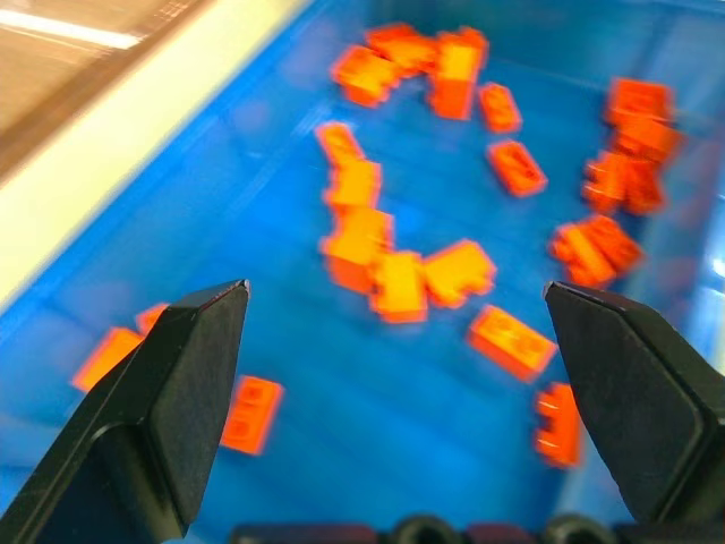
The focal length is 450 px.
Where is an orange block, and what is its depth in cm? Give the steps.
Pixel: (517, 348)
Edge pixels: (497, 363), (522, 323)
Size in the image = √((522 - 497)² + (363 - 323)²) = 47 px
Actual size ≈ 2.1 cm
Distance = focal length · actual size / size in the image = 450 · 2.1 / 47 = 20.1 cm
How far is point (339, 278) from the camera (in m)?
0.223
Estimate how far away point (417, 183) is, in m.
0.253
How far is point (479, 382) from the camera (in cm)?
19.7
